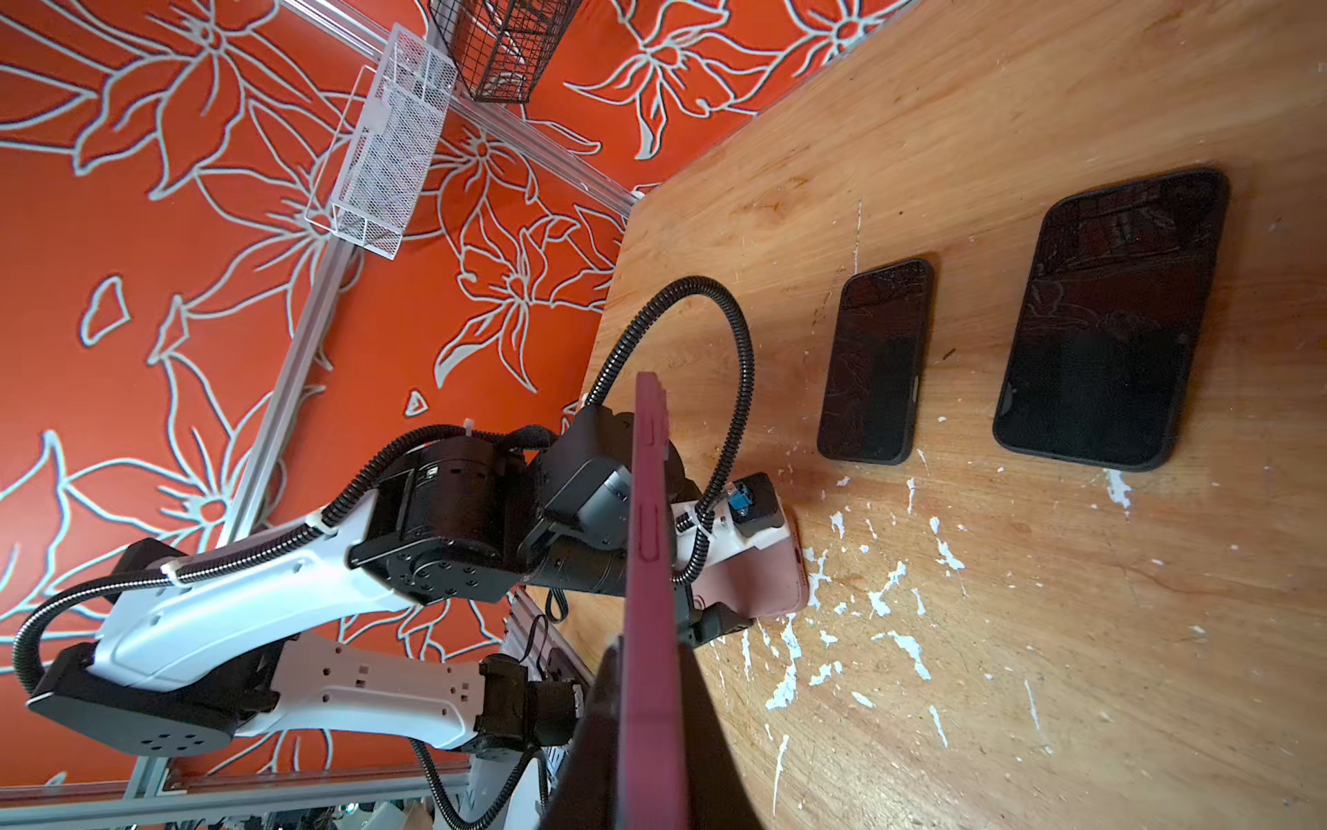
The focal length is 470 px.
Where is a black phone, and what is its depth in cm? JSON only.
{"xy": [878, 353], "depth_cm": 36.1}
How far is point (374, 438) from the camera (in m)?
0.738
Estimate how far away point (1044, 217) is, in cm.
29.0
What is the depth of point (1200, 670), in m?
0.198
